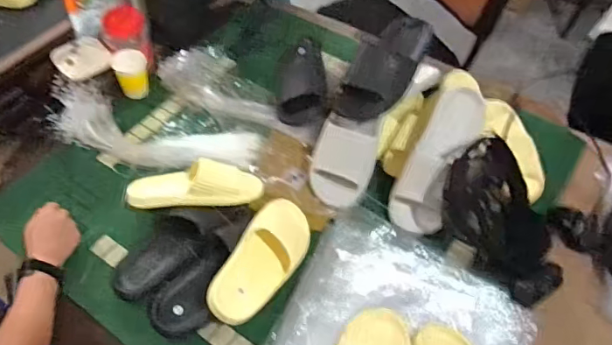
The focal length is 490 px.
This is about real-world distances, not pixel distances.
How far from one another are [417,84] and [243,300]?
0.559 metres

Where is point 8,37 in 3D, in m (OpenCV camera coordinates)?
(-0.665, -0.299, 1.059)

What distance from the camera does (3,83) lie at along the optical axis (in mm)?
963

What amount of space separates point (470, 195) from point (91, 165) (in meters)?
0.683

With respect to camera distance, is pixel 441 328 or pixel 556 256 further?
pixel 556 256

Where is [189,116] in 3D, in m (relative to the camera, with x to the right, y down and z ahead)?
(-0.242, -0.114, 0.996)

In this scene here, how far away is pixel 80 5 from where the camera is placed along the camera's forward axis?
1.004 m

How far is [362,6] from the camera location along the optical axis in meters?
1.588

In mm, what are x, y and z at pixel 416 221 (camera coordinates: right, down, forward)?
(186, 86, 848)

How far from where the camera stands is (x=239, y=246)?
0.741m

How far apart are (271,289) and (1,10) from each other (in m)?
0.878

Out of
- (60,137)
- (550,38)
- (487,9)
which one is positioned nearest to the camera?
(60,137)

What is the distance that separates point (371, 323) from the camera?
2.373 feet

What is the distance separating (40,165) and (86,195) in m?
0.132

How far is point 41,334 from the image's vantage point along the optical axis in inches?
25.31

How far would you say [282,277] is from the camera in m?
0.746

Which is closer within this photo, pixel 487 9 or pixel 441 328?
pixel 441 328

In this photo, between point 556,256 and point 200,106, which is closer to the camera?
point 556,256

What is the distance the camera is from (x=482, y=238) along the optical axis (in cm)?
84.0

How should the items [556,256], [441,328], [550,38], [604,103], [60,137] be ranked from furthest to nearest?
[550,38] > [604,103] > [60,137] > [556,256] > [441,328]

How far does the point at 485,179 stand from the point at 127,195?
2.033ft

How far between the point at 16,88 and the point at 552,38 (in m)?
1.980

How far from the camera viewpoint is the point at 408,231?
2.762ft
